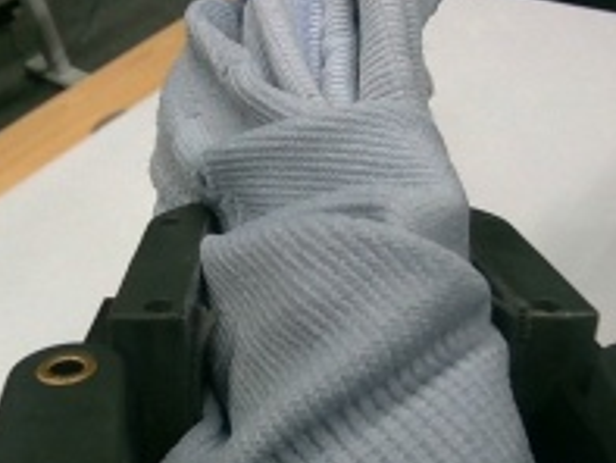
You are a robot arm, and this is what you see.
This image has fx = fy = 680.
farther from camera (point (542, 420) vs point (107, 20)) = point (107, 20)
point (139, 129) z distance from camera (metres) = 0.44
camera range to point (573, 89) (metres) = 0.42
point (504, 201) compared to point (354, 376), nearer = point (354, 376)
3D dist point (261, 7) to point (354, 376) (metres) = 0.07
